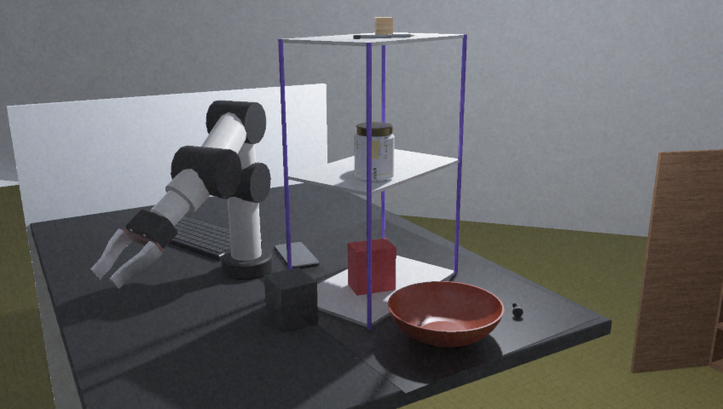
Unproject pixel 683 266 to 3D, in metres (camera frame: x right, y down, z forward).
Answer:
(1.134, 0.218, 2.334)

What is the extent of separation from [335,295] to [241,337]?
220mm

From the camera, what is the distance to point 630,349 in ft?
8.529

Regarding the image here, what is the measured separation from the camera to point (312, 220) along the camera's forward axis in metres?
1.742

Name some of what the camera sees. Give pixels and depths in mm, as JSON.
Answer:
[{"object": "block", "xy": [379, 266], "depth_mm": 1275}, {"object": "pencil", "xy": [382, 36], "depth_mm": 1123}, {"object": "box", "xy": [291, 299], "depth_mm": 1136}]

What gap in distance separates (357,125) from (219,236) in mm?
580

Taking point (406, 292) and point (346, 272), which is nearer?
point (406, 292)

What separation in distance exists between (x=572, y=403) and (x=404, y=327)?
1.431 m

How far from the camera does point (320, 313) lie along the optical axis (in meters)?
1.217

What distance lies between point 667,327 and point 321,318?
1699 mm

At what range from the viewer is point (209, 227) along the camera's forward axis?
1637 mm

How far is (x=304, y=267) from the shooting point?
1428 millimetres

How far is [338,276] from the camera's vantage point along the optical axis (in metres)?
1.367

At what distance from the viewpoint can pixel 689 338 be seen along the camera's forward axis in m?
2.430

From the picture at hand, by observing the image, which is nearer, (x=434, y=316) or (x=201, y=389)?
(x=201, y=389)

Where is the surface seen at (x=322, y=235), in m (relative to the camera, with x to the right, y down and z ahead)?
(-0.095, 0.076, 1.626)

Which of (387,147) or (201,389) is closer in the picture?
(201,389)

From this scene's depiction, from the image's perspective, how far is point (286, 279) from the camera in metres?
1.165
